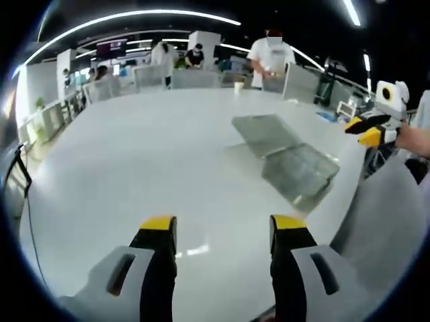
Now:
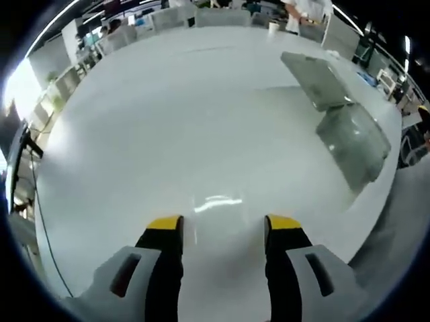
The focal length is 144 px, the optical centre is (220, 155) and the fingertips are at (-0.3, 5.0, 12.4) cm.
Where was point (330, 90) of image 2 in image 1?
[276, 140]
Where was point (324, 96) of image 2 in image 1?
[269, 147]
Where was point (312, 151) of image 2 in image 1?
[261, 194]
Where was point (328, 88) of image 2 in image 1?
[274, 139]
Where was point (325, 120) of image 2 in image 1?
[268, 165]
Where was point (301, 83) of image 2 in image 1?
[247, 141]
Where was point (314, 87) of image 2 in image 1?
[260, 142]
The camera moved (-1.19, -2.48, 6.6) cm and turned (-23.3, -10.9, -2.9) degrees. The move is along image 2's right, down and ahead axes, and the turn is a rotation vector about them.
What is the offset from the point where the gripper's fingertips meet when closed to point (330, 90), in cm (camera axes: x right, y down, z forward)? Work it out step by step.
In image 1: (276, 140)
Lens distortion: too large to triangulate
Depth by eye: about 18.2 cm
Right of the camera: about 19.8 cm
Down from the camera: about -11.8 cm
From the fingertips = (right, down, depth) - fingertips = (19.8, -11.8, 18.2) - (-0.3, 5.0, 12.4) = (20.1, -16.8, 5.8) cm
Would the fingertips close on that exact spot? no
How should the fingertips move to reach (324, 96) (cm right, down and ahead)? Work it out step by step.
In image 1: (269, 147)
Lens distortion: too large to triangulate
Depth by eye: about 17.2 cm
Right of the camera: about 16.9 cm
Down from the camera: about -9.6 cm
From the fingertips = (right, down, depth) - fingertips = (16.9, -9.6, 17.2) - (-0.3, 5.0, 12.4) = (17.2, -14.6, 4.8) cm
Would the fingertips close on that exact spot? no
